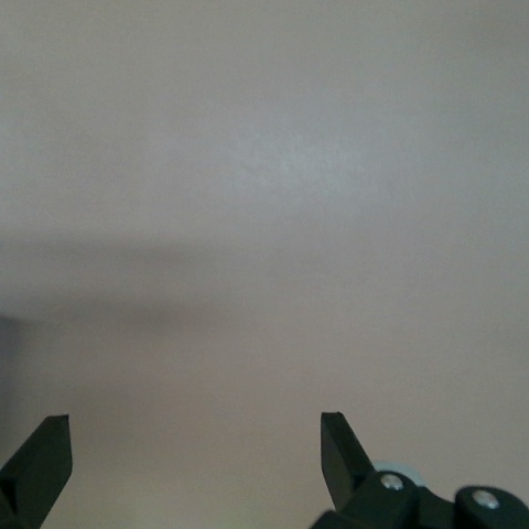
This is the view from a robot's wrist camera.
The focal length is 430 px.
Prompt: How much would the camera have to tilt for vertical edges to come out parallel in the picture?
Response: around 79 degrees

